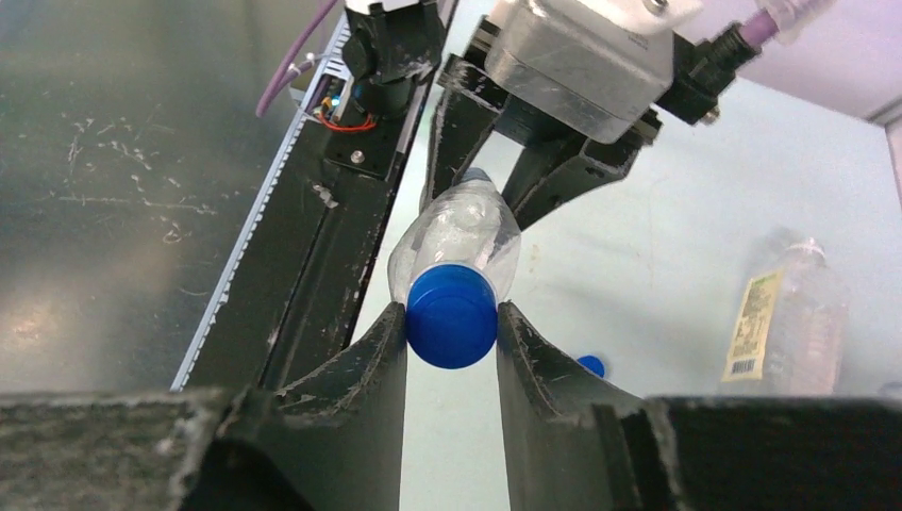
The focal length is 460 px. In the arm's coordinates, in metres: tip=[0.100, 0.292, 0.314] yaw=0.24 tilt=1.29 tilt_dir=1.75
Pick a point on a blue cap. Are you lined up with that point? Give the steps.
Blue cap: pixel (451, 315)
Spot straight below the gripper: (452, 311)
Error right in the image ≈ -0.002 m
Error up in the image ≈ -0.005 m
Image right, in the arm's axes = (cos(yaw), sin(yaw)) = (cos(0.24), sin(0.24)) = (0.971, 0.238)
Image up, in the arm's axes = (-sin(yaw), cos(yaw)) = (-0.238, 0.971)
Move = error right × image right + error up × image up = -0.002 × (0.971, 0.238) + (-0.005) × (-0.238, 0.971) = (-0.001, -0.005) m
Goal = tip + move = (0.100, 0.292) + (-0.001, -0.005) = (0.099, 0.287) m
Distance to move = √((-0.001)² + (-0.005)²) = 0.005 m
Lined up (within 0.02 m)? 0.005 < 0.02, so yes
